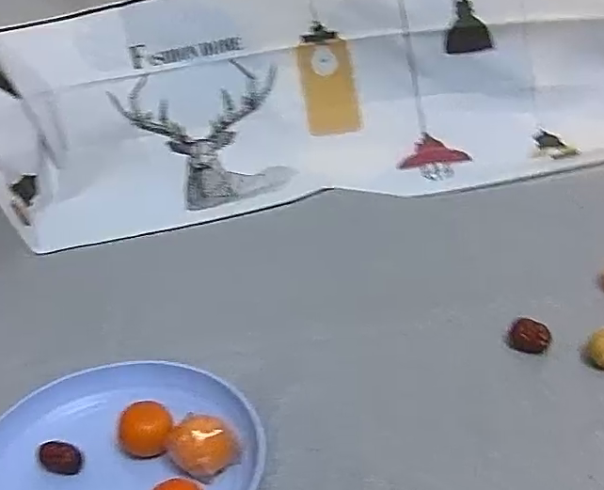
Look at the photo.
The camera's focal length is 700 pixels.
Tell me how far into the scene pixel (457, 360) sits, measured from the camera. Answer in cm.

48.2 cm

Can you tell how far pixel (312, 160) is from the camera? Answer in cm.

76.5 cm

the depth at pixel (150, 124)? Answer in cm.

78.2 cm

